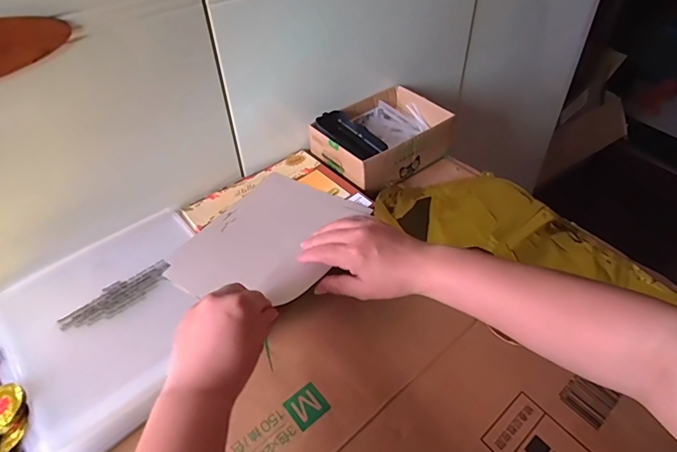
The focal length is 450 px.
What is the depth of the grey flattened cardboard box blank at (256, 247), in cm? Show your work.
Edges: (165, 276), (370, 210)
Physical span ≈ 25.6 cm
Span in pixels = √((370 - 165)² + (276 - 210)²) = 215 px
Depth = focal length × physical span / span in pixels = 450 × 25.6 / 215 = 53.6 cm
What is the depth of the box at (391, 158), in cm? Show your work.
Edges: (329, 166), (450, 111)
Physical span ≈ 20.2 cm
Span in pixels = √((450 - 329)² + (166 - 111)²) = 133 px
Depth = focal length × physical span / span in pixels = 450 × 20.2 / 133 = 68.3 cm
